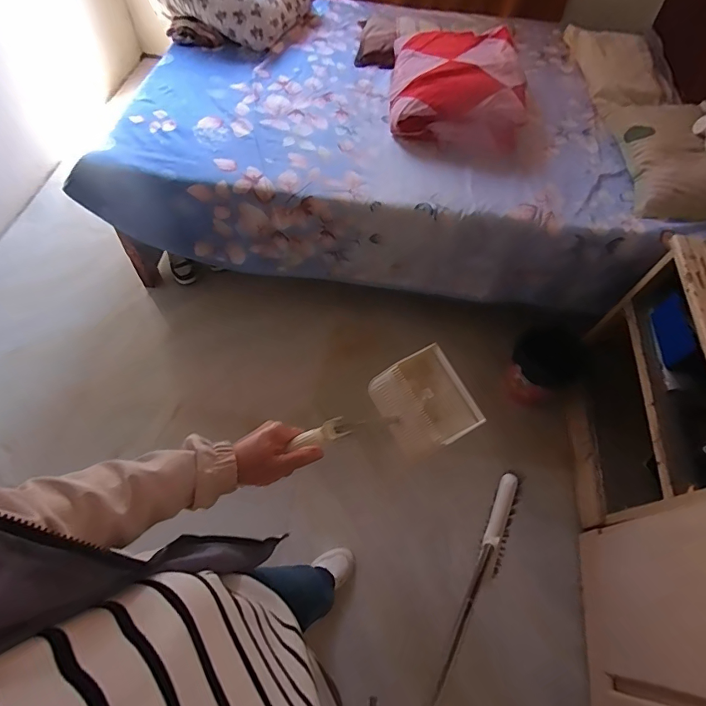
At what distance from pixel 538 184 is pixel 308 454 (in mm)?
1347

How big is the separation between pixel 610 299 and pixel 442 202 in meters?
0.68

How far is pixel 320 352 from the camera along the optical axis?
71.95 inches

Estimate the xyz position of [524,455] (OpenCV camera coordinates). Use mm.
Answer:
(687, 410, 1701)

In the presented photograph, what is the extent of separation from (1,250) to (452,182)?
1.95m

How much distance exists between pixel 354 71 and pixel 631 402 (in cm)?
171.2

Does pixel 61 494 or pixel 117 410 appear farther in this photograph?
pixel 117 410

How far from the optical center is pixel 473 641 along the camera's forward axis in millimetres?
1926

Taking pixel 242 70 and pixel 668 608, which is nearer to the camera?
pixel 668 608

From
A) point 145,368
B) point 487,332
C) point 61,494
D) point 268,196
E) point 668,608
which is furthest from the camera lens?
point 145,368

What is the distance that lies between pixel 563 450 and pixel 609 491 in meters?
0.20

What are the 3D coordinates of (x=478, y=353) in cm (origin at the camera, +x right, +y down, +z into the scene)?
(50.2, 0.1, 169.5)

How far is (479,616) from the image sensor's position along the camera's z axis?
1.98 meters

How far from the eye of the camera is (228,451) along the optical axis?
20.21 inches

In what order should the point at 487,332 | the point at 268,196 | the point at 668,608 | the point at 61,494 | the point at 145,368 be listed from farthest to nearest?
1. the point at 145,368
2. the point at 487,332
3. the point at 268,196
4. the point at 668,608
5. the point at 61,494

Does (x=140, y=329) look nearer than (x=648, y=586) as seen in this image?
No

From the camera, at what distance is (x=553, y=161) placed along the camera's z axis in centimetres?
150.1

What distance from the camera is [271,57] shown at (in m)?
1.80

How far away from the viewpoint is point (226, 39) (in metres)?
1.82

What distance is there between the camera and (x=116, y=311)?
186.1cm

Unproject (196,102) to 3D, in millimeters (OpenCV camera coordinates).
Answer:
(-582, -933, 1580)

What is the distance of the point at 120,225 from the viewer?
62.09 inches

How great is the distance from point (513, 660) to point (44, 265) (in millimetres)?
2693
